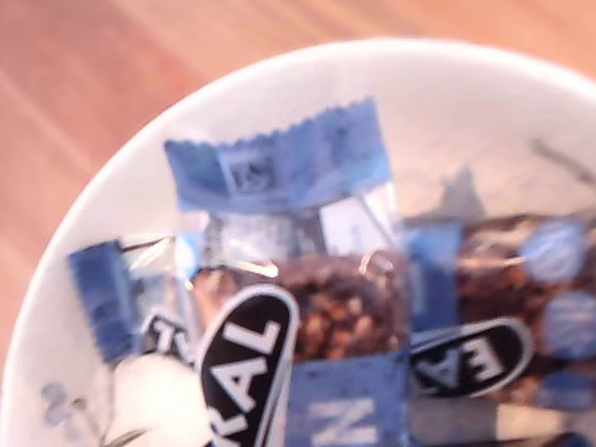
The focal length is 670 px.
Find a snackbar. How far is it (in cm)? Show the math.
Location: (317, 438)
Opposite edges: (207, 402), (408, 377)
Span in the image = sqrt((408 - 207)^2 + (402 - 377)^2) = 203 px
Physical span: about 3.3 cm
Depth = focal length * physical span / span in the image = 670 * 3.3 / 203 = 10.9 cm
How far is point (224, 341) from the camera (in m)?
0.105
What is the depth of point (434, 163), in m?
0.152
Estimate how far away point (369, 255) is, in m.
0.104
